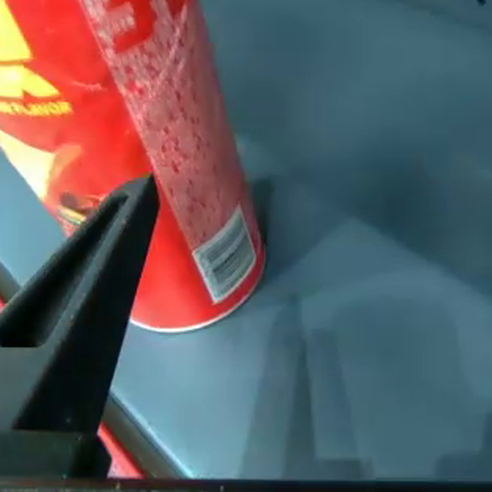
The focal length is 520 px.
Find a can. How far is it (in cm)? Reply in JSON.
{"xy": [54, 7], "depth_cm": 10.0}
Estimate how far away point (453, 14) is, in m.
0.323
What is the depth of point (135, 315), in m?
0.191
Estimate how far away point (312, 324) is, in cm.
20.0
